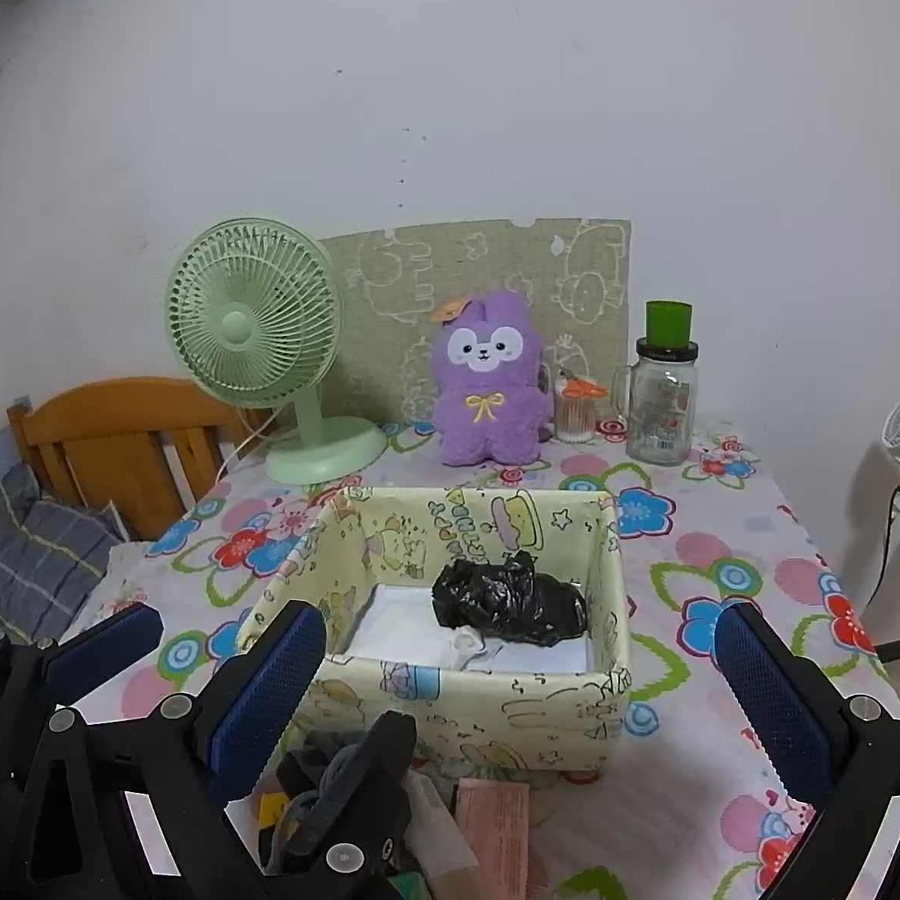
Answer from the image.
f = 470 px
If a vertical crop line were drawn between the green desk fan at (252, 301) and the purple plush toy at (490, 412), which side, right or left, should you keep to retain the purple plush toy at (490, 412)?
right
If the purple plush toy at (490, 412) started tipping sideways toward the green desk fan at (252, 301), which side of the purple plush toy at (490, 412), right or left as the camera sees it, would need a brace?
left
